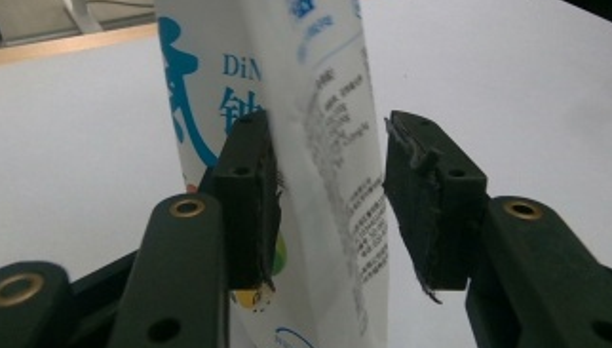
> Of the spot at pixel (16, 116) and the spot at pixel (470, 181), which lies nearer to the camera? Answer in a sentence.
Of the spot at pixel (16, 116) and the spot at pixel (470, 181), the one in front from the camera's view is the spot at pixel (470, 181).
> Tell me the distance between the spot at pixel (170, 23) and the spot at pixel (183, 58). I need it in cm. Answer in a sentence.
The real-world distance between the spot at pixel (170, 23) and the spot at pixel (183, 58) is approximately 0.9 cm.
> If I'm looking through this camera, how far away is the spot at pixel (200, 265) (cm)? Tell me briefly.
The depth of the spot at pixel (200, 265) is 6.3 cm.
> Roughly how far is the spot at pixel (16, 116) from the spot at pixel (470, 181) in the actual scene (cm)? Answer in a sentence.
A string stretched from the spot at pixel (16, 116) to the spot at pixel (470, 181) would measure 24.5 cm.
